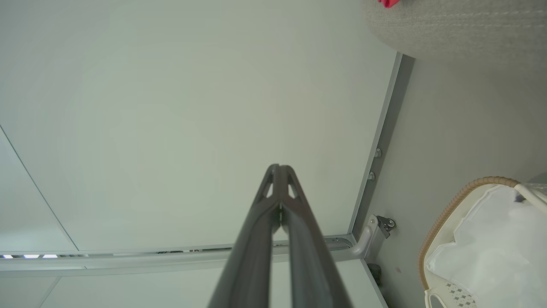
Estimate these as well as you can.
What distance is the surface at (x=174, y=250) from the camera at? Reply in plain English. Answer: The depth of the surface at (x=174, y=250) is 89.9 centimeters.
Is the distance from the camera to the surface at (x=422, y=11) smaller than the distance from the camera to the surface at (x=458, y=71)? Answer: Yes
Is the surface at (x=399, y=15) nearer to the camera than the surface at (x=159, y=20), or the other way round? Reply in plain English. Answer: Looking at the surface at (x=159, y=20) and the surface at (x=399, y=15), the camera sits closer to the surface at (x=399, y=15).
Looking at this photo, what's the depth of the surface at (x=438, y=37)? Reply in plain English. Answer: Relative to the camera, the surface at (x=438, y=37) sits at a depth of 20.1 centimeters.
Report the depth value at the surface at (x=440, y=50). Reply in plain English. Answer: The camera sees the surface at (x=440, y=50) at a depth of 21.8 centimeters.
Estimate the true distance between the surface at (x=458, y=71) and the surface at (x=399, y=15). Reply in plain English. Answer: Measured in 3D, the distance from the surface at (x=458, y=71) to the surface at (x=399, y=15) is 40.6 centimeters.
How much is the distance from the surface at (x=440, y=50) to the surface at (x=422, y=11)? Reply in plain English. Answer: Measured point to point, the surface at (x=440, y=50) and the surface at (x=422, y=11) are 4.9 centimeters apart.
